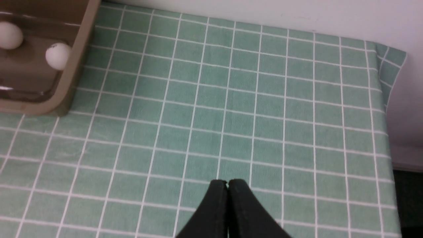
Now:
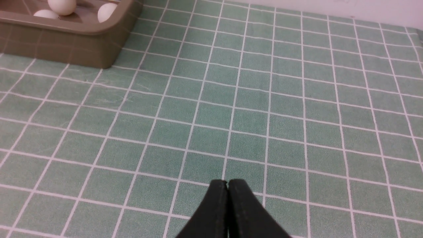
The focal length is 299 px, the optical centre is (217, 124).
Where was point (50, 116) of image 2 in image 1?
[15, 175]
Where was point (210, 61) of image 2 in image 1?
[166, 98]
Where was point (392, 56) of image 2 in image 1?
[345, 81]
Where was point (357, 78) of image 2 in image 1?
[306, 111]
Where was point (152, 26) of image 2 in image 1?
[106, 56]
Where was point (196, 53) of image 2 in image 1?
[152, 89]
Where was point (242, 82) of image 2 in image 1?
[196, 123]
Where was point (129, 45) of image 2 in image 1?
[83, 84]
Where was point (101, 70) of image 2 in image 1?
[58, 118]
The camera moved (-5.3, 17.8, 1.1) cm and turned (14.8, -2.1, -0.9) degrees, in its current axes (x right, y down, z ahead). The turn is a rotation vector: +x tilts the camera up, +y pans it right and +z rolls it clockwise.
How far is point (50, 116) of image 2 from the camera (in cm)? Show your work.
Same point in image 1: (15, 175)
Lens distortion: small
Corrected for the turn = (15, 175) rotated by (-14.8, 2.1, 0.9) degrees = (14, 254)
Parallax in y = 254 - 116 = 138 px
Pixels from centre = 254 - 124 = 130 px
Depth = (focal length * move down - pixels from centre * move ahead) / parallax = (299 * 17.8 - 130 * 1.1) / 138 = (5322.2 - 143) / 138 = 5179.2 / 138 = 37.5 cm
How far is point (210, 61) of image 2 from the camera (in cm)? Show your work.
Same point in image 1: (166, 98)
Lens distortion: small
Corrected for the turn = (166, 98) rotated by (-14.8, 2.1, 0.9) degrees = (177, 175)
Parallax in y = 175 - 61 = 114 px
Pixels from centre = 175 - 124 = 51 px
Depth = (focal length * move down - pixels from centre * move ahead) / parallax = (299 * 17.8 - 51 * 1.1) / 114 = (5322.2 - 56.1) / 114 = 5266.1 / 114 = 46.2 cm
